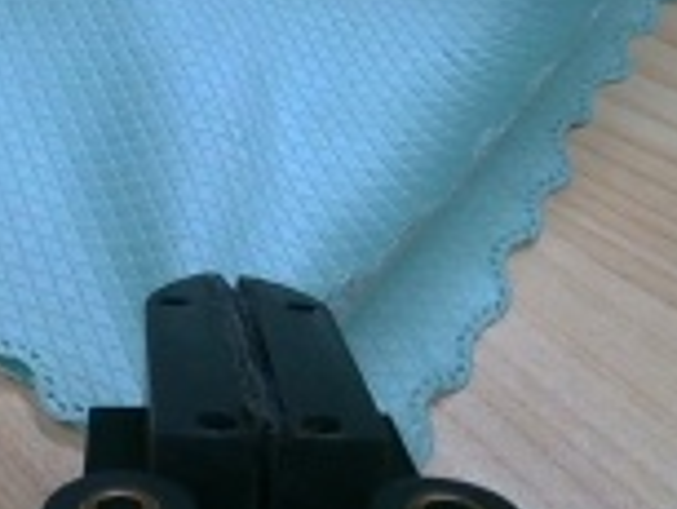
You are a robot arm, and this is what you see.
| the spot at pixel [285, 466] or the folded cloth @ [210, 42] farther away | folded cloth @ [210, 42] |
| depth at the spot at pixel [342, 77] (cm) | 16.0 |
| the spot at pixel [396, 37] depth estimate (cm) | 16.9 |
